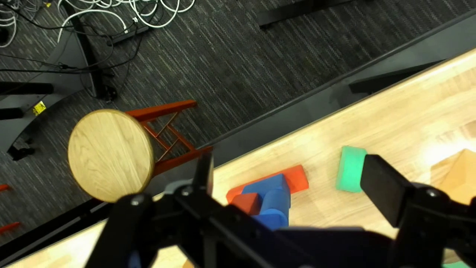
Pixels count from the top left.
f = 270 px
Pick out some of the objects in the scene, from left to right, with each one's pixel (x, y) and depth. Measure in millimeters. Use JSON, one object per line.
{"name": "round wooden stool", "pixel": [111, 156], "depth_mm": 963}
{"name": "blue block", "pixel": [275, 201], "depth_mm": 366}
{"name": "blue block", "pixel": [278, 182], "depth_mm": 442}
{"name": "red block", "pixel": [295, 177], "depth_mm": 482}
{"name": "green block", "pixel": [351, 163], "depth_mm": 460}
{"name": "yellow wooden block", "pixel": [459, 183], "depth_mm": 424}

